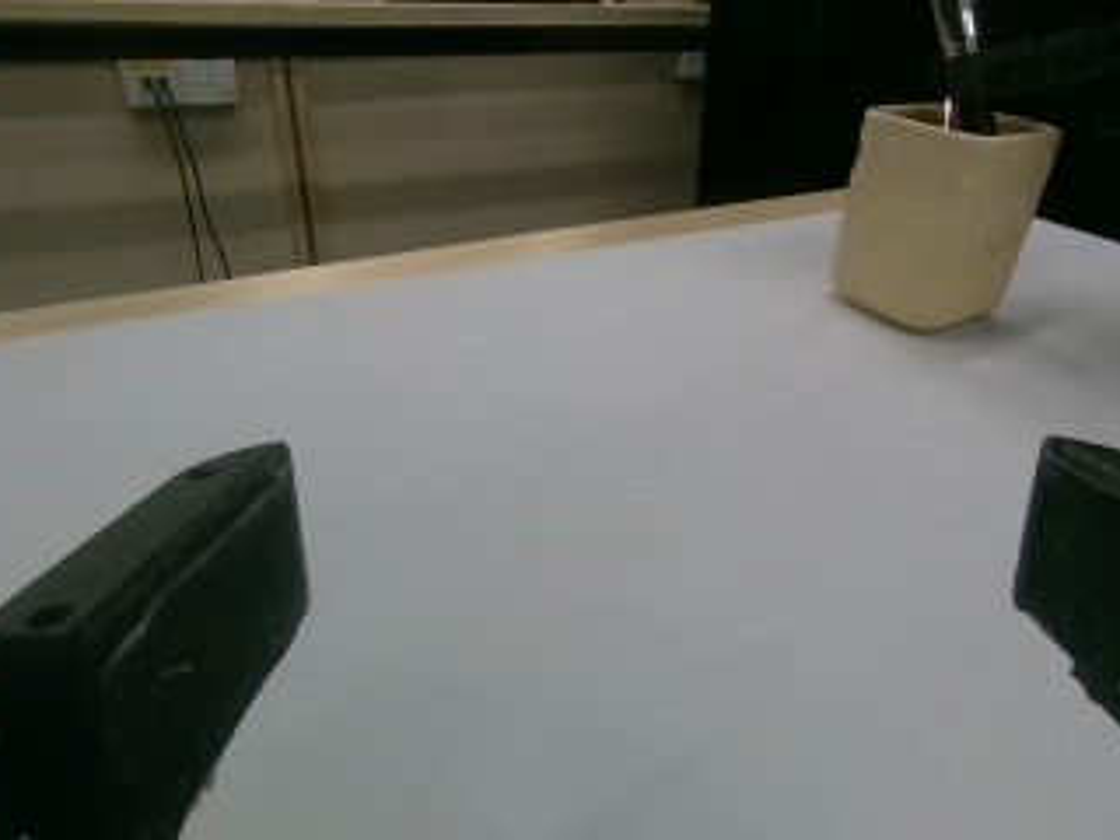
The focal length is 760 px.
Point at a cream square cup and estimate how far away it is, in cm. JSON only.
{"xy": [946, 183], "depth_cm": 38.5}
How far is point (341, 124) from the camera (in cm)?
143.7
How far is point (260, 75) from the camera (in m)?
1.32
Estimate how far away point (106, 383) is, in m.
0.34
